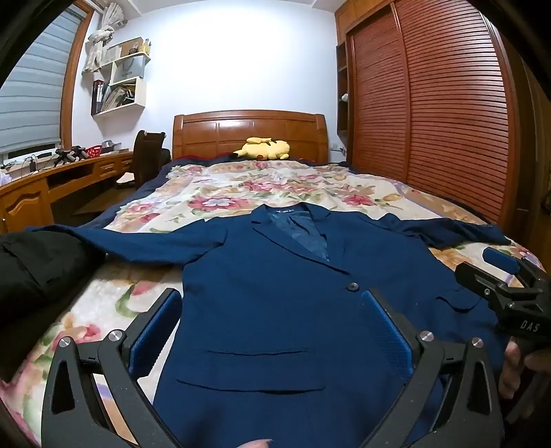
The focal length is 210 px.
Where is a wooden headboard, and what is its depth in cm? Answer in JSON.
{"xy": [209, 134], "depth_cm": 159.2}
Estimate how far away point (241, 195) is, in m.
0.771
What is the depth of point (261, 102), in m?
1.614
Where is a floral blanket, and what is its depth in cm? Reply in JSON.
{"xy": [121, 289], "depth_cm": 25.5}
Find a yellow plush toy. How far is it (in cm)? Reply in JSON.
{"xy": [259, 148], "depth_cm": 152.5}
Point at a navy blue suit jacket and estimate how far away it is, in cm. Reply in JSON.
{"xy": [274, 353], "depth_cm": 16.9}
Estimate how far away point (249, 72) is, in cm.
148.5
